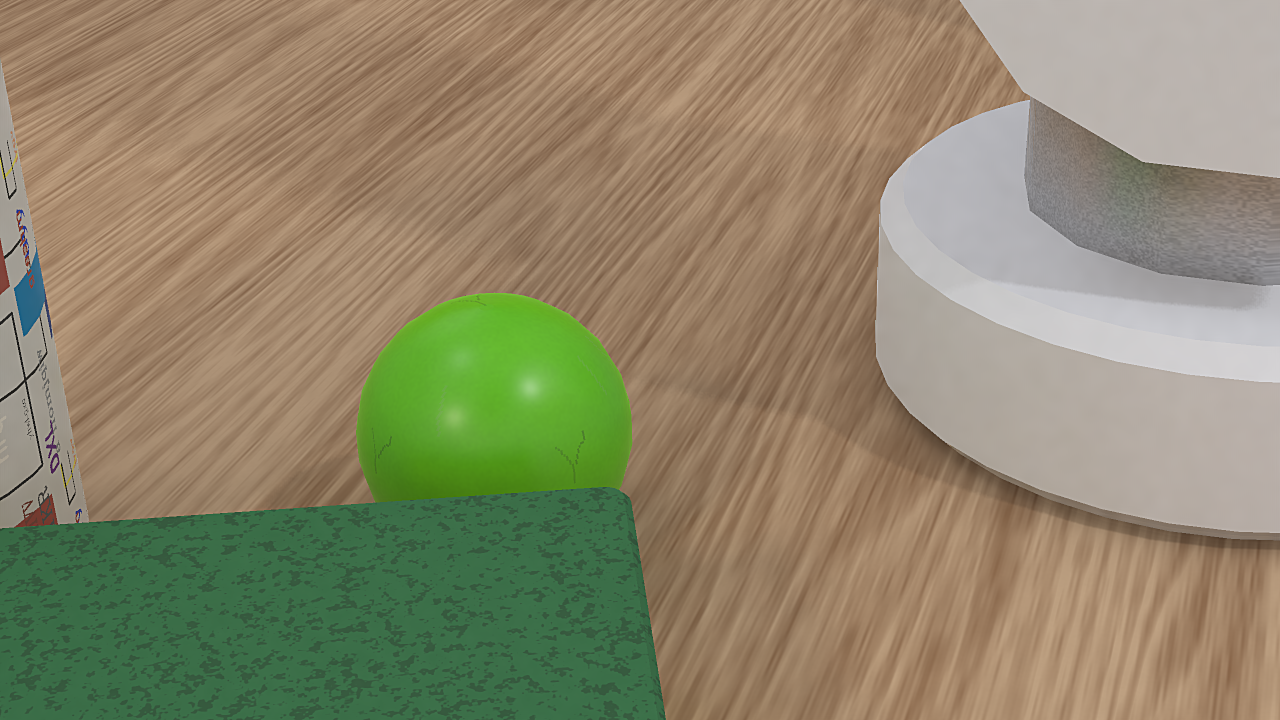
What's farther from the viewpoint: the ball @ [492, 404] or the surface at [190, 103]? surface at [190, 103]
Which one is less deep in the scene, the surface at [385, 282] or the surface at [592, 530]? surface at [592, 530]
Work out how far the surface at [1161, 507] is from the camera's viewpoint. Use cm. 30.2
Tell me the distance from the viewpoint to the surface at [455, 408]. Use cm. 27.8
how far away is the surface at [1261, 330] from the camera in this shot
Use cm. 29.3
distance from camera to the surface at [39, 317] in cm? 28.0
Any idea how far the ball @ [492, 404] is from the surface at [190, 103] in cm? 24.9
